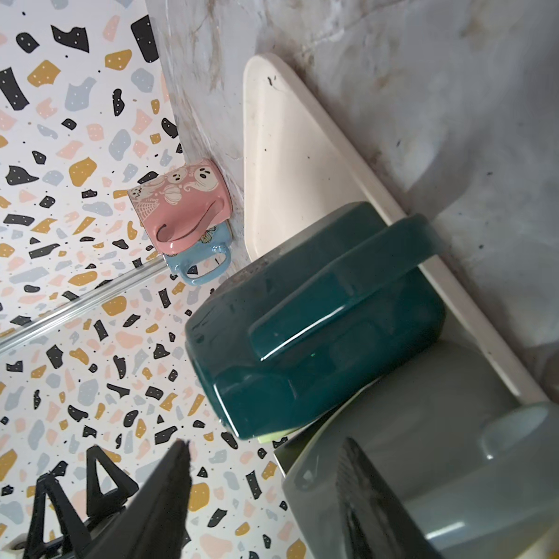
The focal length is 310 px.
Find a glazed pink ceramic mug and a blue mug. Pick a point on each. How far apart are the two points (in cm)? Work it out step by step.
Glazed pink ceramic mug: pixel (181, 202), depth: about 39.8 cm
Blue mug: pixel (212, 245), depth: about 50.5 cm
Offset in the image plane: about 4.6 cm
Depth offset = 50.5 - 39.8 = 10.7 cm
Straight-line distance = sqrt(offset in the image plane^2 + depth offset^2) = sqrt(4.6^2 + 10.7^2) = 11.6 cm
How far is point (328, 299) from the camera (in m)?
0.107
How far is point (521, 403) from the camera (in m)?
0.114
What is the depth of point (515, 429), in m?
0.104
